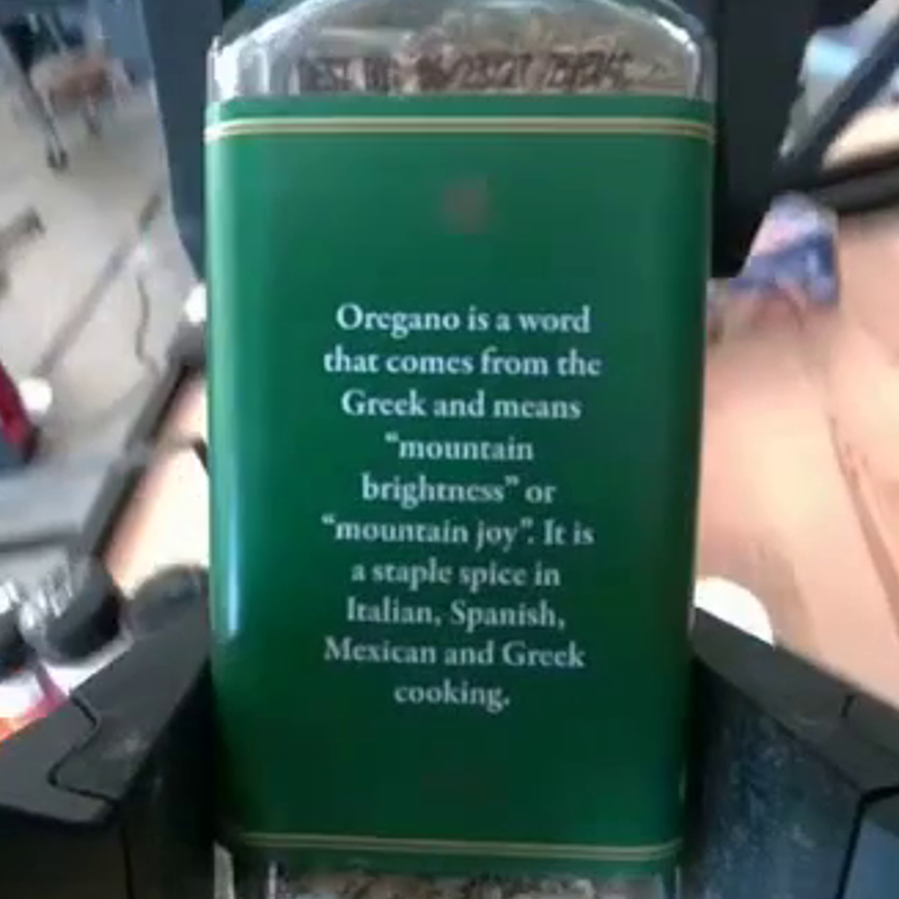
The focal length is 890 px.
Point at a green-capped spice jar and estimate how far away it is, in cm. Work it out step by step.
Location: (457, 130)
Endpoints: (213, 463), (696, 463)
Size in pixels = 696 − 213 = 483 px
Actual size ≈ 4.2 cm
Depth = focal length × actual size / size in pixels = 890 × 4.2 / 483 = 7.7 cm
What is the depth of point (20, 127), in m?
5.126
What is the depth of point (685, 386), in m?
0.075
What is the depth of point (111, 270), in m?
3.724
